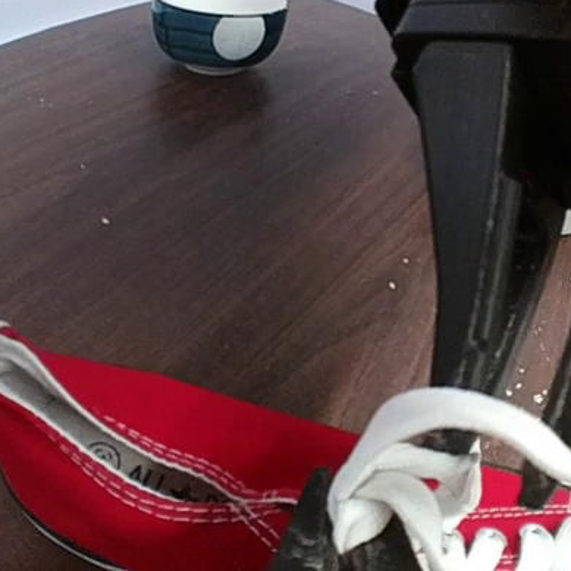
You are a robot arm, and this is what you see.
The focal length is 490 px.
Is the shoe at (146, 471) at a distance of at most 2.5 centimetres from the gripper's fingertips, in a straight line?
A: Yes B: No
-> B
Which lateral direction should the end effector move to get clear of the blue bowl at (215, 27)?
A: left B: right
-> B
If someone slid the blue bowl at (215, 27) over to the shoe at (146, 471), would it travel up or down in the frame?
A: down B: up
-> A
